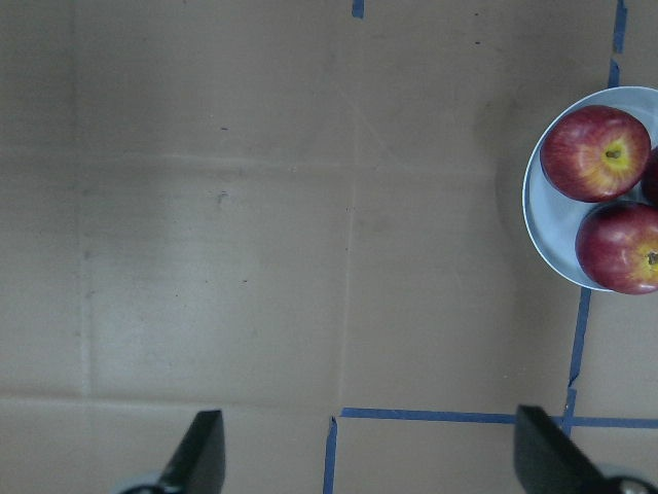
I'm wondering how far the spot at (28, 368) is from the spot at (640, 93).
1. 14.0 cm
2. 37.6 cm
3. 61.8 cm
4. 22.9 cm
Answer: 3
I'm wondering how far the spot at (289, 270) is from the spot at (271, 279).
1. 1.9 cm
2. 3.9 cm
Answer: 1
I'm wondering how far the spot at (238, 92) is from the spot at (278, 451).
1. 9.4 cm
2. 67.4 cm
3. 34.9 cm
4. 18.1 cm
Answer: 3
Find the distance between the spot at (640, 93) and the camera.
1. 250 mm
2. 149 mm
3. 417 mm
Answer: 3
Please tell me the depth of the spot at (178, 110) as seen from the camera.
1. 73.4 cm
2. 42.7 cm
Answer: 2
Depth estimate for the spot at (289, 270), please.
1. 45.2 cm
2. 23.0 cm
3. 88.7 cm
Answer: 1
